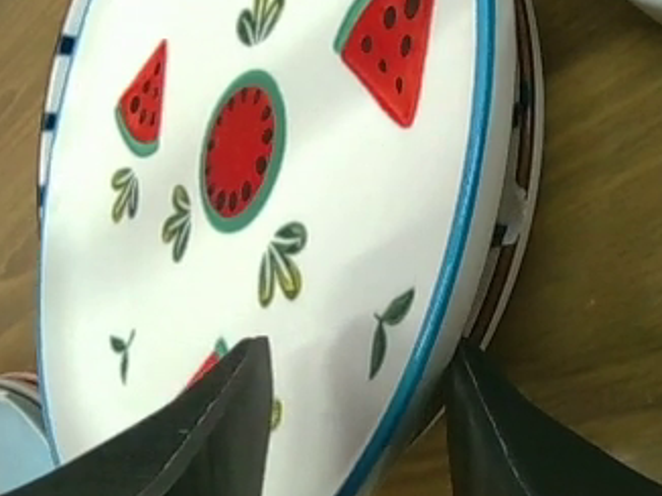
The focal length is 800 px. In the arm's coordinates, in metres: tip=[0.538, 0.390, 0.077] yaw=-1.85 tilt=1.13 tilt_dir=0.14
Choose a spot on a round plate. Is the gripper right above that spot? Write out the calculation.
Round plate: pixel (285, 72)
Where the gripper would land: (399, 357)
Error right in the image: about -0.042 m
Error up in the image: about 0.070 m
Image right, in the arm's axes = (cos(yaw), sin(yaw)) = (cos(-1.85), sin(-1.85)) = (-0.276, -0.961)
Image up, in the arm's axes = (-sin(yaw), cos(yaw)) = (0.961, -0.276)
Move = error right * image right + error up * image up = -0.042 * (-0.276, -0.961) + 0.070 * (0.961, -0.276) = (0.079, 0.021) m
Target = tip + move = (0.538, 0.390) + (0.079, 0.021) = (0.617, 0.411) m
Distance to move = sqrt(0.079^2 + 0.021^2) = 0.082 m
Lined up (within 0.02 m)? 0.082 >= 0.02, so no
